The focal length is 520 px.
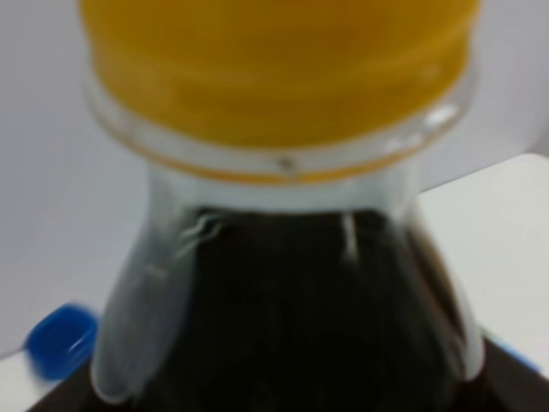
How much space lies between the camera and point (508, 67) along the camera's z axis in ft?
2.15

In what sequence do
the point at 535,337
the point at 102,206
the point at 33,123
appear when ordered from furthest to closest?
the point at 535,337 > the point at 102,206 > the point at 33,123

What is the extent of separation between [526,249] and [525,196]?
0.13 m

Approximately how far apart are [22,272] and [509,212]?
62.1cm

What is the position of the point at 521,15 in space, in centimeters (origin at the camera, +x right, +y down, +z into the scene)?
(28.0, -22.2, 60.4)

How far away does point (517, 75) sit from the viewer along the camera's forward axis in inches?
26.69

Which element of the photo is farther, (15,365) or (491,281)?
(491,281)

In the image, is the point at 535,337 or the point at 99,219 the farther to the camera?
the point at 535,337

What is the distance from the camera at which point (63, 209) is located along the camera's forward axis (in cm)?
42.3

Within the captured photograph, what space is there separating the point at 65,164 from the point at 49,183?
0.063ft

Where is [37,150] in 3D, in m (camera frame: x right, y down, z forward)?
(-0.175, -0.042, 0.382)

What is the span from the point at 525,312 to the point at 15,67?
549 mm

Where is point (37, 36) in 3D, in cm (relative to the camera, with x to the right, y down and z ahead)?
(-15.5, -11.1, 33.8)

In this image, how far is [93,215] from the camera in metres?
0.44

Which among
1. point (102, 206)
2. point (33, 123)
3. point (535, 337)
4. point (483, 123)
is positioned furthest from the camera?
point (483, 123)

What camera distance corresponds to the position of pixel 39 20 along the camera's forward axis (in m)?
0.33

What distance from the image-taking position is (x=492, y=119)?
0.71m

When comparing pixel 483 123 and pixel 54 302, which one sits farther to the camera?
pixel 483 123

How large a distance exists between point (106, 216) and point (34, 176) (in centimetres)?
7.6

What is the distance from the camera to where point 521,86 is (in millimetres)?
698

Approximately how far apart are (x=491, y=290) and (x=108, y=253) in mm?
426

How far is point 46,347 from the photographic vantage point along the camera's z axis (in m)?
0.28

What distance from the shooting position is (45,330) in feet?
0.93
